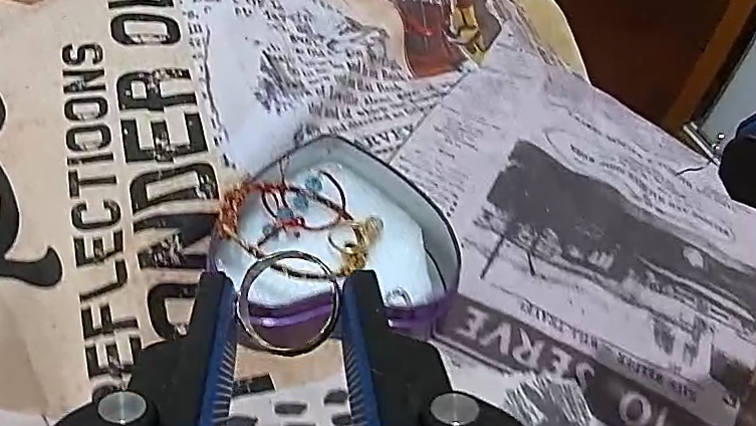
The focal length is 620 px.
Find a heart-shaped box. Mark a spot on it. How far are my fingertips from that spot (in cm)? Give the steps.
Where the fingertips would meet: pixel (291, 297), depth ≈ 13.1 cm
Heart-shaped box: pixel (434, 235), depth ≈ 25.3 cm
Forward = object depth - fingertip depth = 25.3 - 13.1 = 12.2 cm
Right of the fingertips ≈ 6.0 cm
Down from the fingertips ≈ 0.7 cm
Total distance = √(forward² + right² + down²) = √(12.2² + 6.0² + 0.7²) = 13.6 cm
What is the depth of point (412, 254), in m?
0.251
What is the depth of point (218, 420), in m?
0.088
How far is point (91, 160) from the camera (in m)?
0.292
